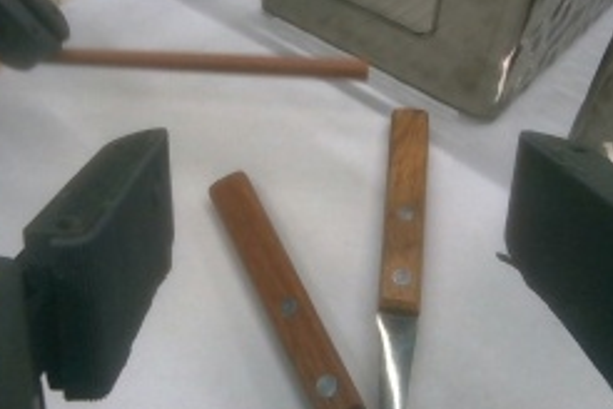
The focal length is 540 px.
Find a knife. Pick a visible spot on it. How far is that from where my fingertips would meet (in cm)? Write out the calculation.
Where the fingertips would meet: at (333, 159), depth ≈ 11.2 cm
Knife: at (322, 372), depth ≈ 15.5 cm
Forward = object depth - fingertip depth = 15.5 - 11.2 = 4.3 cm
Right of the fingertips ≈ 0.0 cm
Down from the fingertips ≈ 6.4 cm
Total distance = √(forward² + right² + down²) = √(4.3² + 0.0² + 6.4²) = 7.7 cm
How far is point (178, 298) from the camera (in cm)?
18.6
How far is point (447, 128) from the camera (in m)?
0.243
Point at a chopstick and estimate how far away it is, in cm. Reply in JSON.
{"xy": [337, 68], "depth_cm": 23.2}
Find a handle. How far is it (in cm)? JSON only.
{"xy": [407, 163], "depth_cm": 21.3}
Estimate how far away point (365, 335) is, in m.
0.175
